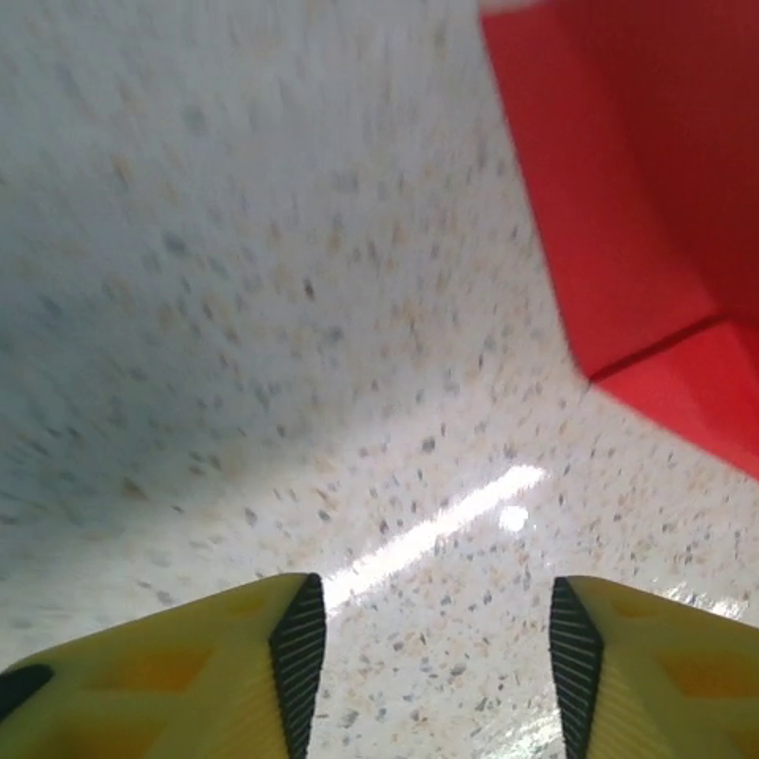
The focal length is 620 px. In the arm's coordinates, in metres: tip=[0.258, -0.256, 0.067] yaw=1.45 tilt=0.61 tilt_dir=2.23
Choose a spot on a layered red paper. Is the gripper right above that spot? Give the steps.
Layered red paper: at (634, 95)
Spot straight below the gripper: (327, 511)
Gap right in the picture ≈ 0.083 m
Gap up in the picture ≈ 0.107 m
Picture right, in the arm's axes = (cos(yaw), sin(yaw)) = (cos(1.45), sin(1.45)) = (0.121, 0.993)
Picture up, in the arm's axes = (-sin(yaw), cos(yaw)) = (-0.993, 0.121)
Move = gap right × picture right + gap up × picture up = 0.083 × (0.121, 0.993) + 0.107 × (-0.993, 0.121) = (-0.096, 0.095) m
Goal = tip + move = (0.258, -0.256) + (-0.096, 0.095) = (0.162, -0.161) m
Distance to move = √((-0.096)² + 0.095²) = 0.135 m
Lined up (within 0.02 m)? 0.135 ≥ 0.02, so no
